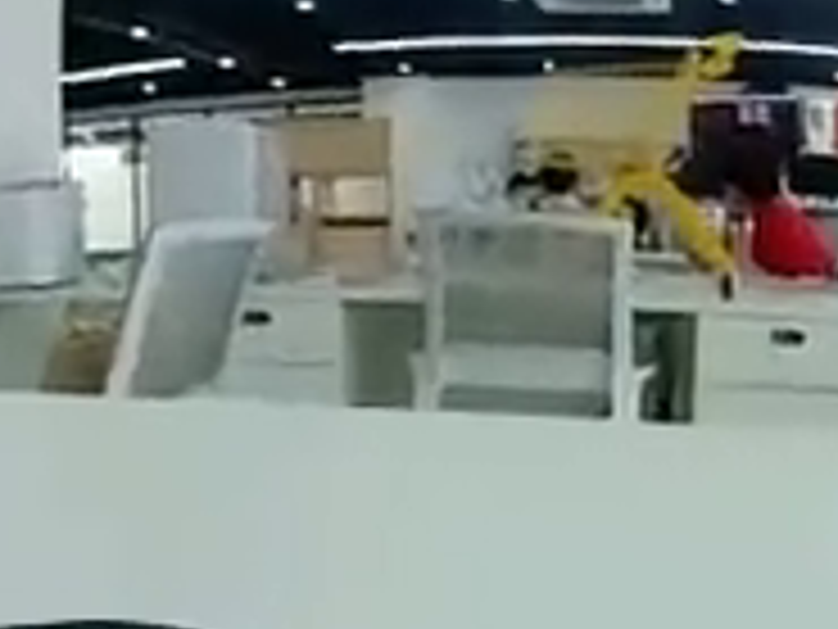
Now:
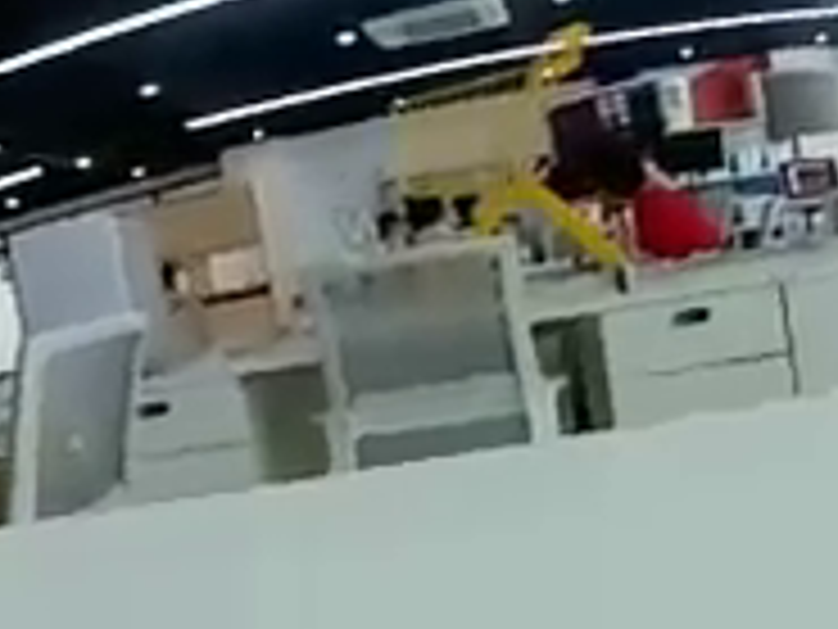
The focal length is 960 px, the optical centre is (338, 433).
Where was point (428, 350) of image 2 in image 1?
[529, 313]
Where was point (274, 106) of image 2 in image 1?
[424, 44]
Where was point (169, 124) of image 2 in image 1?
[319, 42]
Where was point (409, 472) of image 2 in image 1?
[490, 422]
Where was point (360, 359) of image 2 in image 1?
[462, 308]
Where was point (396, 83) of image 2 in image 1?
[548, 47]
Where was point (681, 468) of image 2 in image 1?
[736, 470]
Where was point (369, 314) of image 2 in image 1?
[479, 266]
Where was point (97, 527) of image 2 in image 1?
[195, 413]
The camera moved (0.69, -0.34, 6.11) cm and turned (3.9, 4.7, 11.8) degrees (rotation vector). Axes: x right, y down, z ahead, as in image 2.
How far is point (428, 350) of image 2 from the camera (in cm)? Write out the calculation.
Match in image 1: (529, 313)
Lens distortion: small
Without the rotation = (529, 313) rotated by (-3.9, -4.7, -11.8) degrees = (426, 352)
Shift in x = 426 - 428 = -2 px, too small to triangulate
Depth ≈ 204.8 cm
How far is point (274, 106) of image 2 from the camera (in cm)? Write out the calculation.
Match in image 1: (424, 44)
Lens distortion: too large to triangulate
Depth ≈ 506.5 cm
